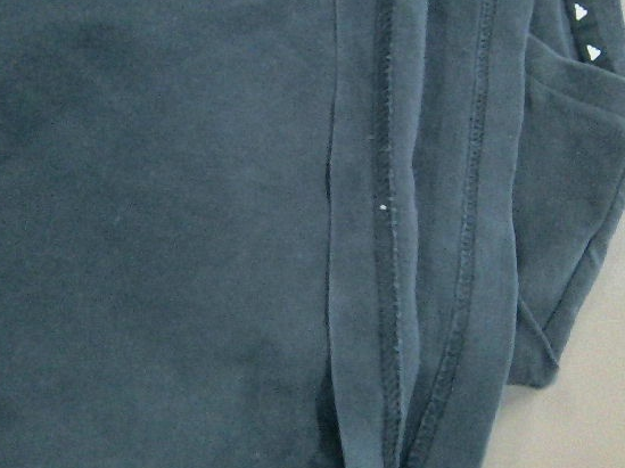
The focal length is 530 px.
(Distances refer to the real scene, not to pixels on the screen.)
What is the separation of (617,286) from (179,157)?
0.181 m

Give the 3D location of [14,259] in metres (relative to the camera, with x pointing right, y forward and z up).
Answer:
(-0.084, 0.149, -0.007)

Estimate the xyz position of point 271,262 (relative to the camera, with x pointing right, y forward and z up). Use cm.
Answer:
(-1.3, 16.6, -0.9)

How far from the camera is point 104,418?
0.149 metres

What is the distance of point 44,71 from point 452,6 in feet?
0.475

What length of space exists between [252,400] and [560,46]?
0.182 m

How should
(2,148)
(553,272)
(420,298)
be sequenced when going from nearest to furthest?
(2,148), (420,298), (553,272)

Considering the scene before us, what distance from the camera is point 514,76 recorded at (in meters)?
0.199

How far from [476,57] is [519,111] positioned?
26 mm

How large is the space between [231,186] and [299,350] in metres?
0.055

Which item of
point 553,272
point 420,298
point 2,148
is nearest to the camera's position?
point 2,148

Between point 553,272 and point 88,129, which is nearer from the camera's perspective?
point 88,129

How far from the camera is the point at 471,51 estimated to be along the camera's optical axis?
0.197m

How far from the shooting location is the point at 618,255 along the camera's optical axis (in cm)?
21.7

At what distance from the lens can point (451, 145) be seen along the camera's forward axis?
190 mm

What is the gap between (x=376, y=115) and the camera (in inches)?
6.92

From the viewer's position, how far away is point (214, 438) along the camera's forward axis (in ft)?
0.510

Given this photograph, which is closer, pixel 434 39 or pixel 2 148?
pixel 2 148

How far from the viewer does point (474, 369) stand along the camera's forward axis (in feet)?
0.576

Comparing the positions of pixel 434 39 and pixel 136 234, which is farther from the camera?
pixel 434 39

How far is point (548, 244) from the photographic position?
0.201 m

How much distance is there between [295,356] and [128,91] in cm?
9.7

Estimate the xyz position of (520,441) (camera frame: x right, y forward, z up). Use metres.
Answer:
(0.078, 0.199, -0.078)
